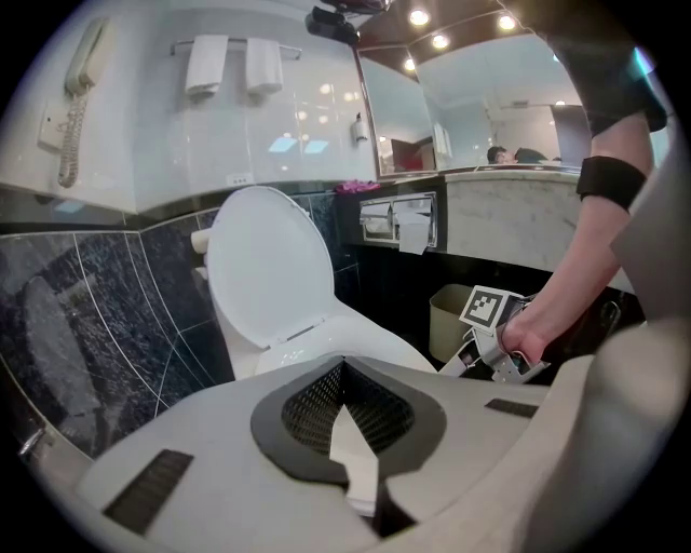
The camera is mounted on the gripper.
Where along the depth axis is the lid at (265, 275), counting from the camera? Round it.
17 inches.

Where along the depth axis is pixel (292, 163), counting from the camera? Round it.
24 inches.

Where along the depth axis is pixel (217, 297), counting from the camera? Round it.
14 inches.

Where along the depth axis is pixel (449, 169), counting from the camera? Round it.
30 inches.

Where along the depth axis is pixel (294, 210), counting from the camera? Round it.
19 inches.

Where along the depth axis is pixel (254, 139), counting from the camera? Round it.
19 inches.

